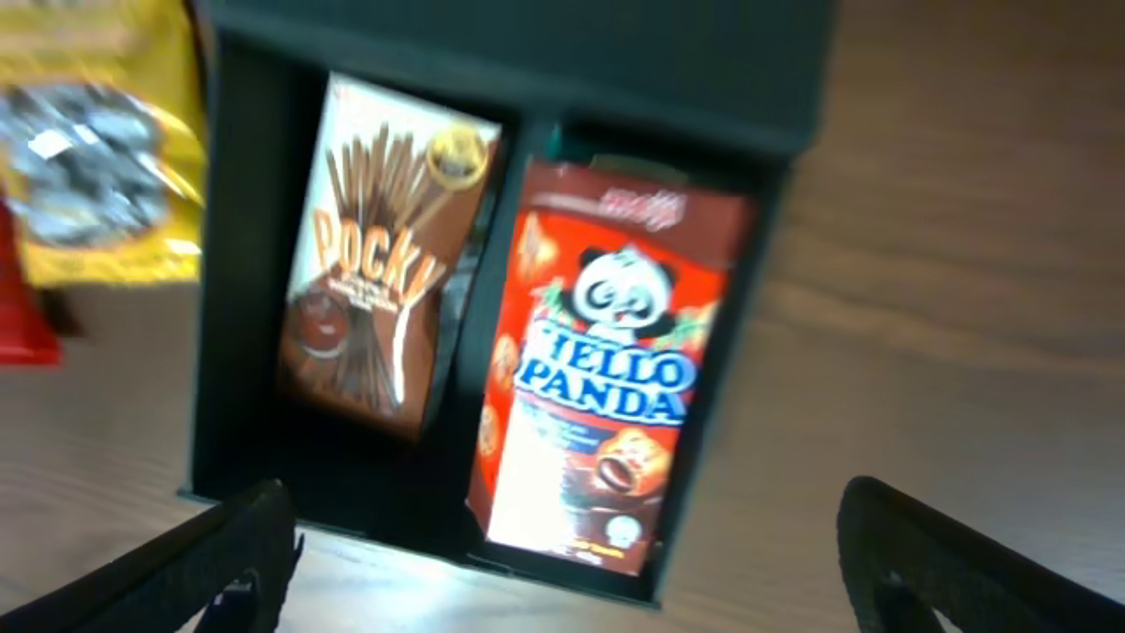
In image coordinates, is the yellow packet at (102,160) located right or left of the red packet at (626,243)?
Left.

Does the width of the red packet at (626,243) exceed 3 cm? Reply YES or NO.
YES.

